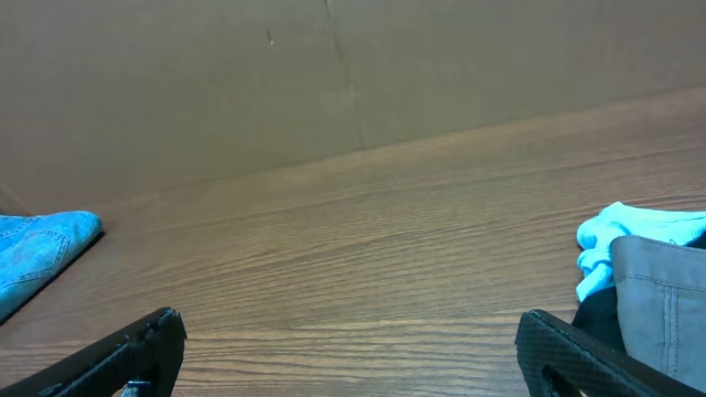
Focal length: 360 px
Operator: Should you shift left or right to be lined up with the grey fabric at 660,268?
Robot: Right.
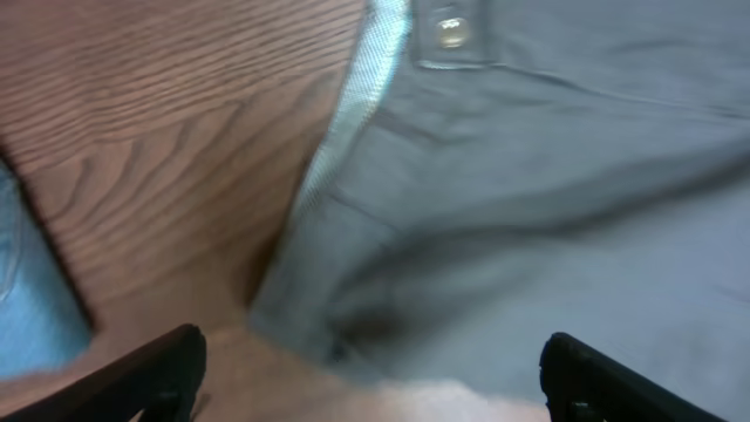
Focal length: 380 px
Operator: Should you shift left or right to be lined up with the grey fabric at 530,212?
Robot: Right.
